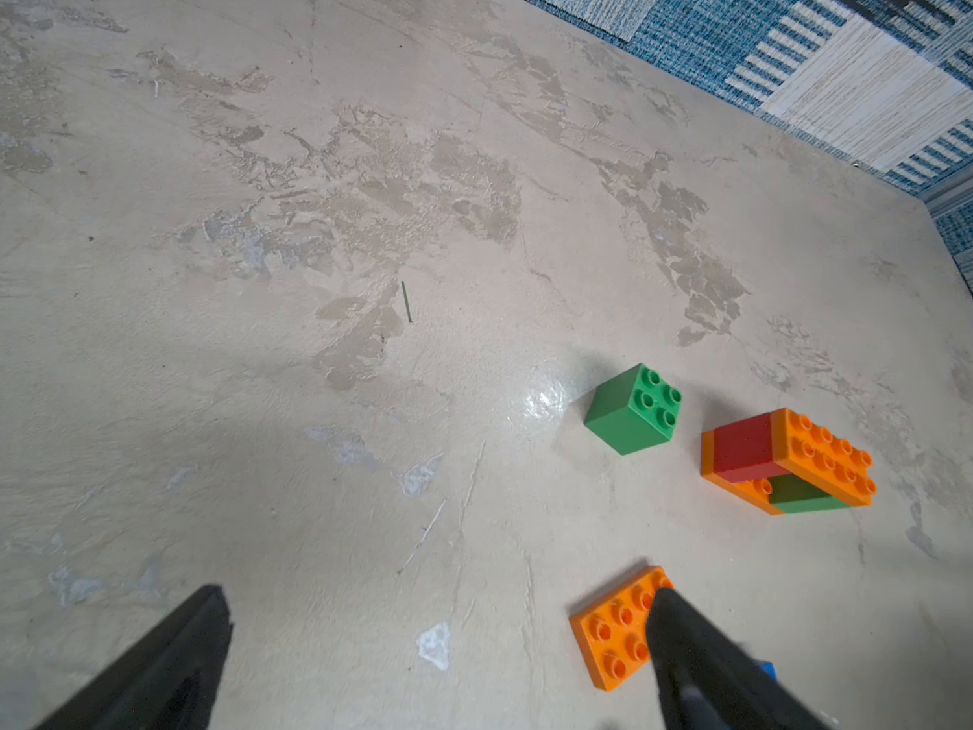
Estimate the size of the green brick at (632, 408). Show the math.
True size: about 4.9 cm
Endpoints: (602, 383), (669, 439)
Size in the image = sqrt((669 - 602)^2 + (439 - 383)^2) = 87 px
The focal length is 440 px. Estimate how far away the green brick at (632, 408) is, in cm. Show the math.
Depth = focal length * true size / size in the image = 440 * 4.9 / 87 = 24.8 cm
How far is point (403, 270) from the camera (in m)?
0.268
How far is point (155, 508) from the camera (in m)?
0.179
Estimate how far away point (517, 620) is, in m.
0.213
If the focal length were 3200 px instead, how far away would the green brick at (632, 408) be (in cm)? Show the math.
Depth = focal length * true size / size in the image = 3200 * 4.9 / 87 = 180.2 cm
